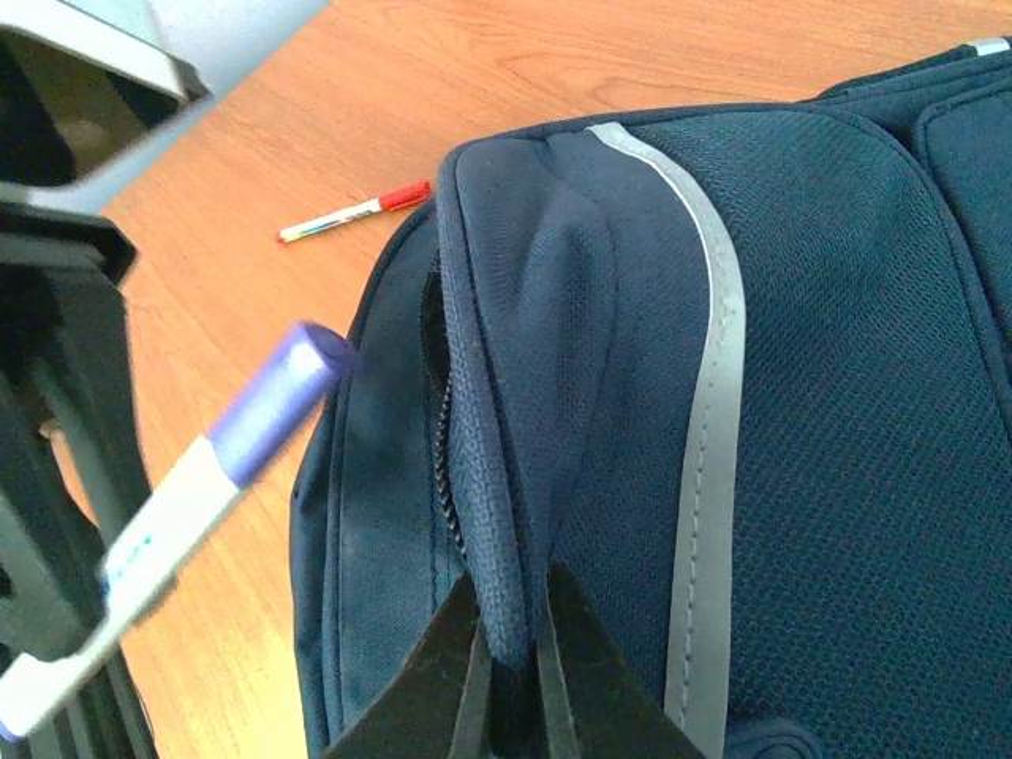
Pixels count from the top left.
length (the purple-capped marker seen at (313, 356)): 32mm
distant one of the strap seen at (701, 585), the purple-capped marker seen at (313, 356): the strap
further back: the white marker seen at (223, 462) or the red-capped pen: the red-capped pen
